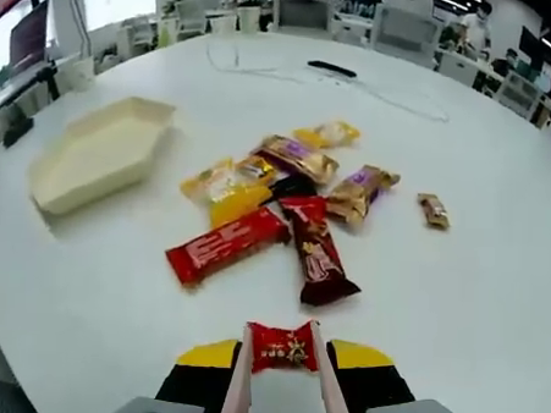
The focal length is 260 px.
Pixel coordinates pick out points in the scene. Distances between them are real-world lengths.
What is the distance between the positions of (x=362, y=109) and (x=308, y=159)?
0.204 meters

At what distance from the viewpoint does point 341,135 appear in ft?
0.915

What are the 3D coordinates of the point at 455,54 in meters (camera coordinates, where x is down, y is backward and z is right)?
(-1.654, -1.882, 1.854)

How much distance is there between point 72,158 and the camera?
0.264 metres

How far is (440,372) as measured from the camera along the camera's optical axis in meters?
0.117

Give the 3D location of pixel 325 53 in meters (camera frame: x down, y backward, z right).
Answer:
(-0.461, -0.666, 0.144)

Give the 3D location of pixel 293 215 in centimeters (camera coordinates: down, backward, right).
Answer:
(0.7, -19.4, 1.4)

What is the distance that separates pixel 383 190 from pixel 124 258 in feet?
0.773

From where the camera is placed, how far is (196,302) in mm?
154

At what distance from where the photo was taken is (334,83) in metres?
0.449

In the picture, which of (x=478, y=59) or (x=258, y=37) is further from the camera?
(x=478, y=59)

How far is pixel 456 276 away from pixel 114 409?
10.50 inches

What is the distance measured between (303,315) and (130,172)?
0.629ft

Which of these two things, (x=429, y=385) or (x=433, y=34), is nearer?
(x=429, y=385)

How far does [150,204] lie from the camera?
0.702ft

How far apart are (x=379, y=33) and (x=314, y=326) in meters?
1.855

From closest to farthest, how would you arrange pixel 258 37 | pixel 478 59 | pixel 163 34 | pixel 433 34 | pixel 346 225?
1. pixel 346 225
2. pixel 258 37
3. pixel 433 34
4. pixel 478 59
5. pixel 163 34

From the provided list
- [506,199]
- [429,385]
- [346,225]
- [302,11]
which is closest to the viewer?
[429,385]

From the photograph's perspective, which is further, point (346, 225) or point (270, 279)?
point (346, 225)

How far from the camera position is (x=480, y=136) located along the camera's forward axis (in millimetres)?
373

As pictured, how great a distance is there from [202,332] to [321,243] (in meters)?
0.098

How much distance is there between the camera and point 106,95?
1.421ft

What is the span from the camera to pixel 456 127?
37.6 cm
